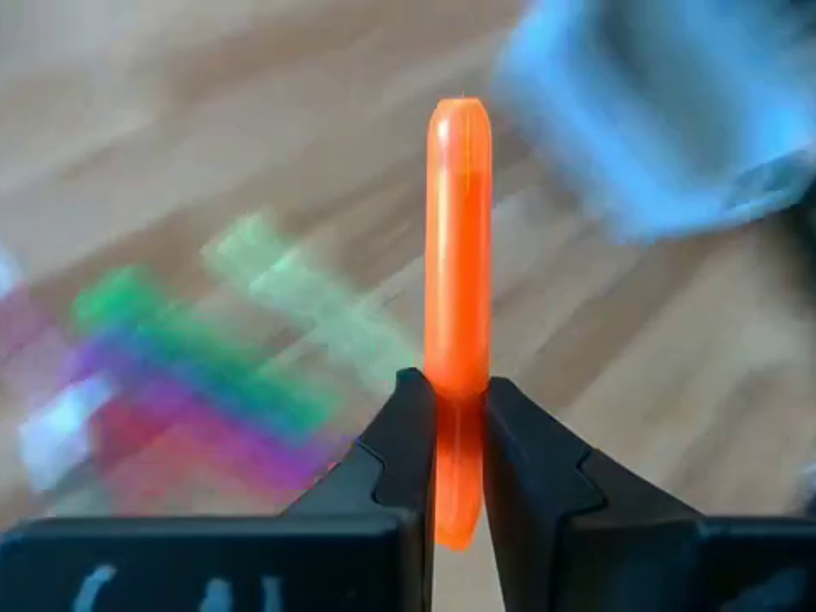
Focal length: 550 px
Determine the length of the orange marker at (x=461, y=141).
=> 8.1 cm
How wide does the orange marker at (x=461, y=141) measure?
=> 1.1 cm
